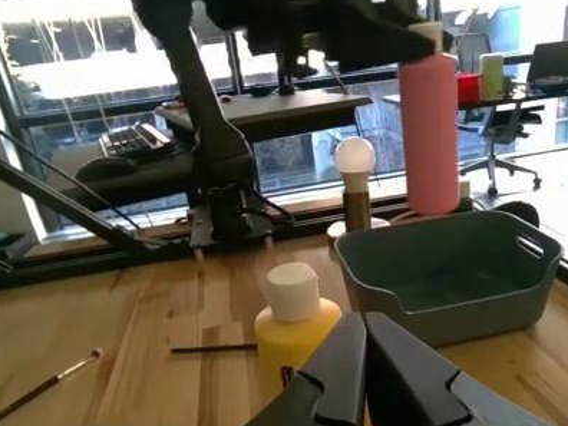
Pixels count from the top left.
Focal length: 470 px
(1) In this photo, which edge of the pink bottle at column 426, row 75 faces toward the small yellow bottle at column 293, row 326: left or right?
Solution: Left
(2) Trimming the image upward from its lower edge, which of the small yellow bottle at column 293, row 326 or the pink bottle at column 426, row 75 is the first to be trimmed off?
Solution: The small yellow bottle
(3) A point one quarter of the way from the pink bottle at column 426, row 75 toward the small yellow bottle at column 293, row 326 lies on which side of the pink bottle at column 426, row 75, left or right?
Solution: Left
